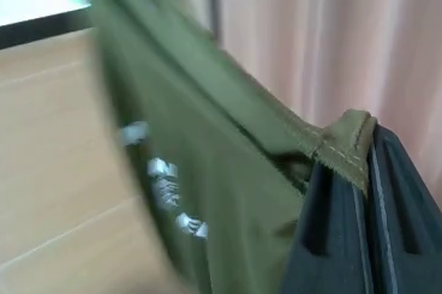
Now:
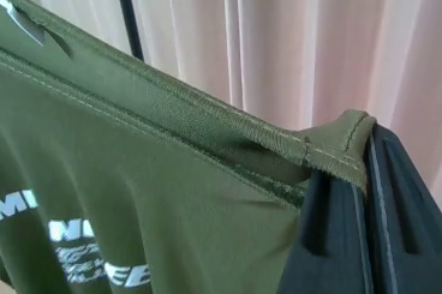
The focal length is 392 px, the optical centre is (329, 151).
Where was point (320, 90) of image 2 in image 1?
[389, 81]
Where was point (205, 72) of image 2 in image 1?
[276, 56]
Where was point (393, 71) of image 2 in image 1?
out of view
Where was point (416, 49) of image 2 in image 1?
out of view
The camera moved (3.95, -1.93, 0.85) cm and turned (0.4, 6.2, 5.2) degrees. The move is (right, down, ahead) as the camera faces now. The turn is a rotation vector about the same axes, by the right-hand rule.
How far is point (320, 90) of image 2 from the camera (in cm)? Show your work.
In image 1: (389, 81)
Lens distortion: small
Without the rotation = (389, 81) rotated by (-0.4, -6.2, -5.2) degrees = (340, 81)
Disparity in x = 340 - 320 = 20 px
Pixels from centre = 340 - 329 = 11 px
Depth = (focal length × move right - pixels from centre × move ahead) / disparity = (392 × 3.95 - 11 × 0.85) / 20 = (1548.4 - 9.35) / 20 = 1539.05 / 20 = 77.0 cm
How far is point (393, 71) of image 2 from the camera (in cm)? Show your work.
In image 1: out of view, so can't triangulate
Estimated depth ≈ 66.6 cm
